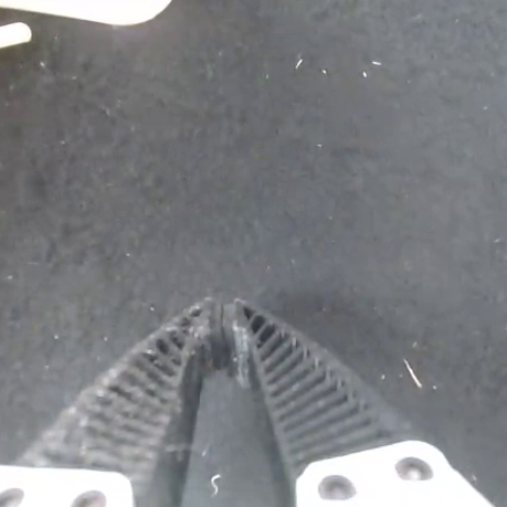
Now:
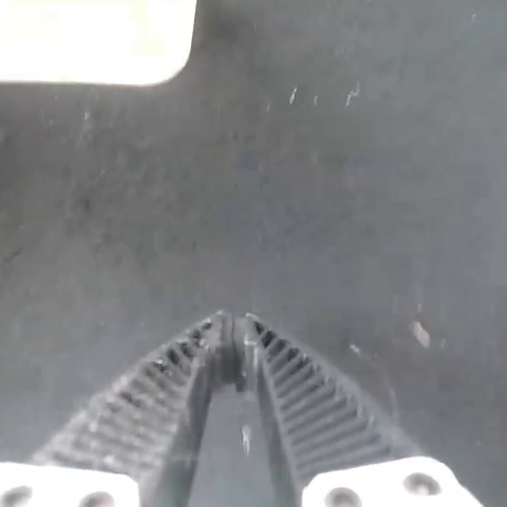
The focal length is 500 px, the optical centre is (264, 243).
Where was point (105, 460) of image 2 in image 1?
on the gripper
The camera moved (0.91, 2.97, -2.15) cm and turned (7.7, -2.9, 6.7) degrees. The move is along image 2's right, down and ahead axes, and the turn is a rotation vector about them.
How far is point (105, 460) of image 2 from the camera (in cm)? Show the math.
Match in image 1: it moves with the camera, so can't triangulate
Estimated depth ≈ 8.2 cm
